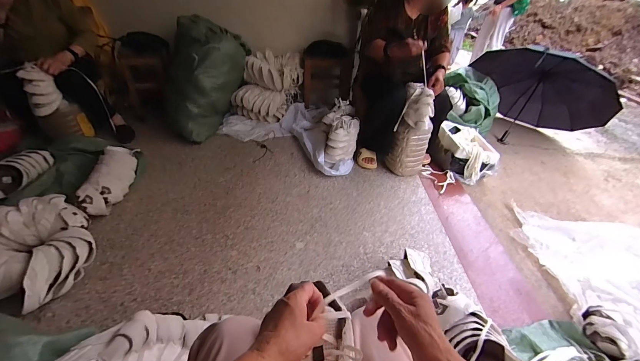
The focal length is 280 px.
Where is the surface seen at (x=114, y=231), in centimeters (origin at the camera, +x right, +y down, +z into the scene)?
(-78.4, 19.4, 108.1)

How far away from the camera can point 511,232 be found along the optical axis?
1.279m

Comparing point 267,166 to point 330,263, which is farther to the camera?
point 267,166

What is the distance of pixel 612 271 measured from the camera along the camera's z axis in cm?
117.1

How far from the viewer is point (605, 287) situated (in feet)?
3.601

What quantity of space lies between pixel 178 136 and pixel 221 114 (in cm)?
28.3

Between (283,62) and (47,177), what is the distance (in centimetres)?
140.4

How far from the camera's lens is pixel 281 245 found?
1101mm

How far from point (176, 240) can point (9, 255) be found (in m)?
0.435

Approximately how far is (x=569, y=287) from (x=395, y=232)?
0.669m

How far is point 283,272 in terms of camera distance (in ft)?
3.311

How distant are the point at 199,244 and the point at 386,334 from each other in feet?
2.886

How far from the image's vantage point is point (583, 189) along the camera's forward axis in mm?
1805

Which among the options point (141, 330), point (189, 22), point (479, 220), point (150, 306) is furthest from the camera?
point (189, 22)

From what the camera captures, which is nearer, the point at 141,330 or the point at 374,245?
the point at 141,330

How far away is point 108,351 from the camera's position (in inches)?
22.43

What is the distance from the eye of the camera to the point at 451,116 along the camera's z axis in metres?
1.791

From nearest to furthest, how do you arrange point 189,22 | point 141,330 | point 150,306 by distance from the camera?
1. point 141,330
2. point 150,306
3. point 189,22

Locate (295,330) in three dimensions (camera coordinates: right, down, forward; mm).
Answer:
(-29, 176, 334)

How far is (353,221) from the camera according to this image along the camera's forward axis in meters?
1.239

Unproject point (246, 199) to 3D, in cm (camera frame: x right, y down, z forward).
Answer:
(-33.2, 8.5, 127.2)

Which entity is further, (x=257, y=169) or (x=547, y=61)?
(x=547, y=61)

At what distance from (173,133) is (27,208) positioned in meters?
0.834
